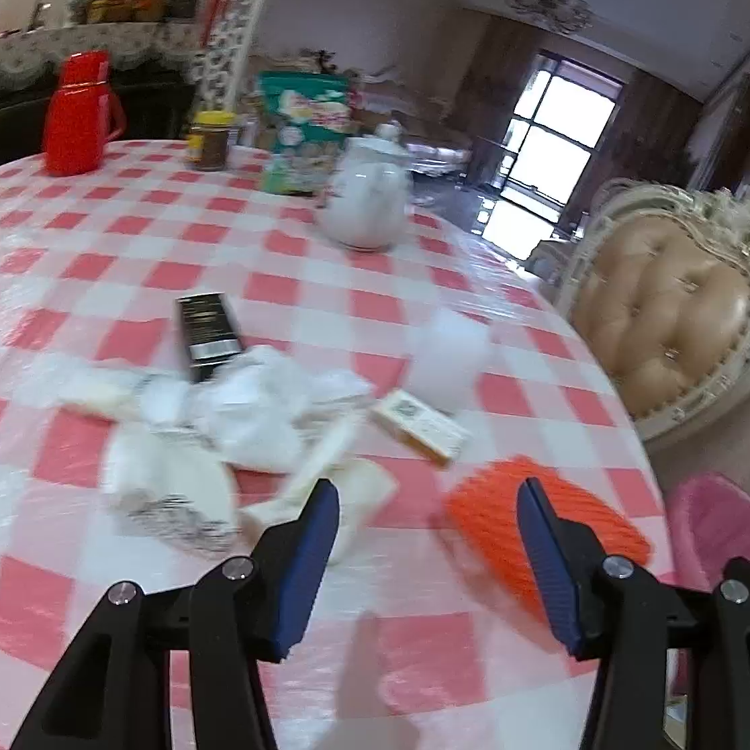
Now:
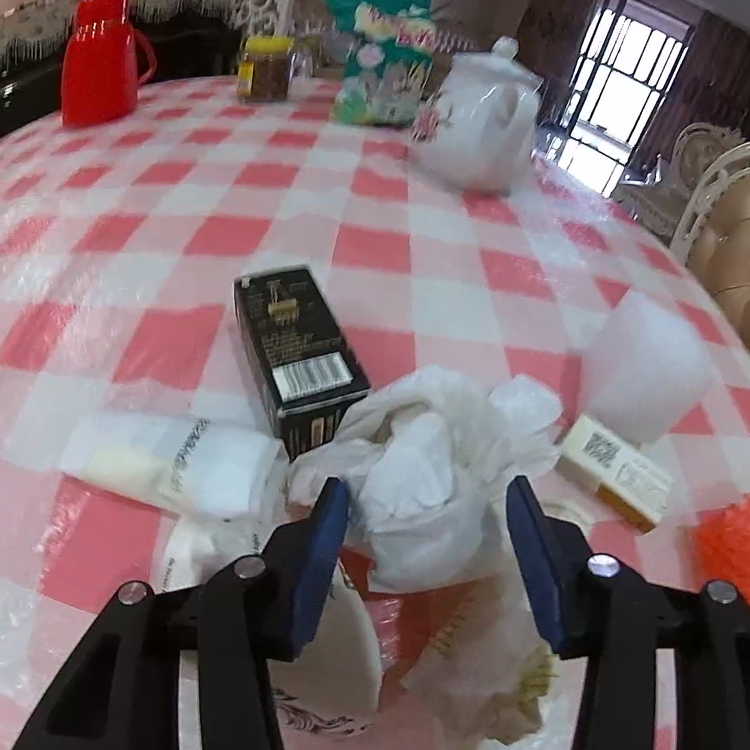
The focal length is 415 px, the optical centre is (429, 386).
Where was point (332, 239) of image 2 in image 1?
[245, 281]
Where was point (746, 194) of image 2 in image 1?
[627, 237]
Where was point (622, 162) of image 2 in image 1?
[552, 220]
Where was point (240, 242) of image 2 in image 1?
[182, 280]
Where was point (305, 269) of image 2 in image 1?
[223, 295]
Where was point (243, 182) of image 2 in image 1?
[187, 237]
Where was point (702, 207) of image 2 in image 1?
[588, 253]
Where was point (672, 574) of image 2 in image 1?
hidden
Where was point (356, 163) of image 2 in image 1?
[272, 225]
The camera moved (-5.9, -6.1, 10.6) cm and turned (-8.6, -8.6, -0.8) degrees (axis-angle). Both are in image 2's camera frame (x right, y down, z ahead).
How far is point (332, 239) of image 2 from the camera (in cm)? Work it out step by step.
Match in image 1: (245, 281)
Lens distortion: too large to triangulate
Depth ≈ 28.6 cm
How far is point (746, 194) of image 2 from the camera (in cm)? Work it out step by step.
Match in image 1: (627, 237)
Lens distortion: too large to triangulate
Depth ≈ 53.3 cm
